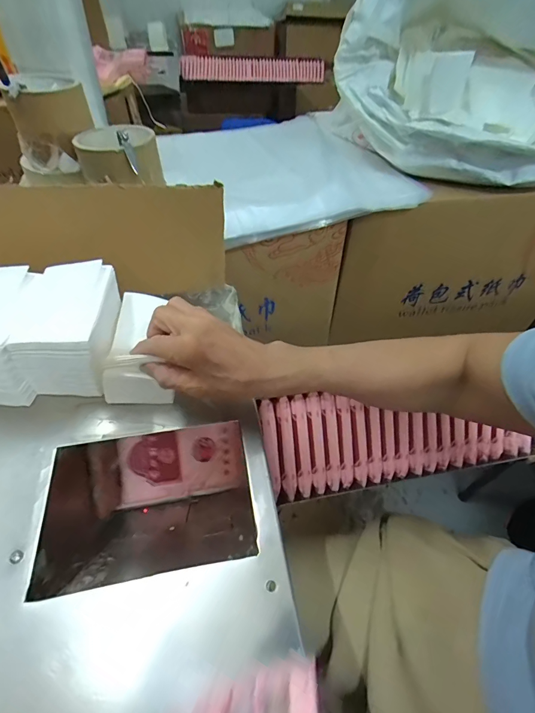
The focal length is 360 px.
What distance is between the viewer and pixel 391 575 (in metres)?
0.397

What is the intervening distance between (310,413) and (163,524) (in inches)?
8.26

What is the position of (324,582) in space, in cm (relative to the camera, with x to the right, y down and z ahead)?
(7.0, 28.0, 44.2)

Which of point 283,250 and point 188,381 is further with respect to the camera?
point 283,250

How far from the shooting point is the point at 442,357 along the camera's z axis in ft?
1.144

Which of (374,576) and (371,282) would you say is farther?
(371,282)

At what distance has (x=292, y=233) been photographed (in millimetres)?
528

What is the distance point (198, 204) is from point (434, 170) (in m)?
0.393

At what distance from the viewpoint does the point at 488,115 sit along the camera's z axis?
25.34 inches

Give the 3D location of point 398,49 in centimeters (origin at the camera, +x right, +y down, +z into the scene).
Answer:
(19.0, -44.3, 51.6)

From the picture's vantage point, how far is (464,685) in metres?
0.336

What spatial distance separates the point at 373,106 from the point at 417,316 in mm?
387

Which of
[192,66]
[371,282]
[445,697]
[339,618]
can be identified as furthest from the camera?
[192,66]

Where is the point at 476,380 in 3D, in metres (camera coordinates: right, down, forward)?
(0.196, 0.022, 0.334)

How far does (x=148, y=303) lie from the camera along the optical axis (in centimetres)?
38.3

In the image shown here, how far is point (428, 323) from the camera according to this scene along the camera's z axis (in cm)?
74.9

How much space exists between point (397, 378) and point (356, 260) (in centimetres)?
32.4

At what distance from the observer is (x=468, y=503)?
99.4cm

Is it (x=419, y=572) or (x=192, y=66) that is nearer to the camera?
(x=419, y=572)

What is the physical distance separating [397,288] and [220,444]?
1.436 feet

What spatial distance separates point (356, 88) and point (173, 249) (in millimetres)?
372

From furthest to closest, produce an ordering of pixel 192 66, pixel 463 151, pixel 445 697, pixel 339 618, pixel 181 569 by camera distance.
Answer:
pixel 192 66
pixel 463 151
pixel 339 618
pixel 445 697
pixel 181 569

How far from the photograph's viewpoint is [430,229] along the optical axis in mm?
590
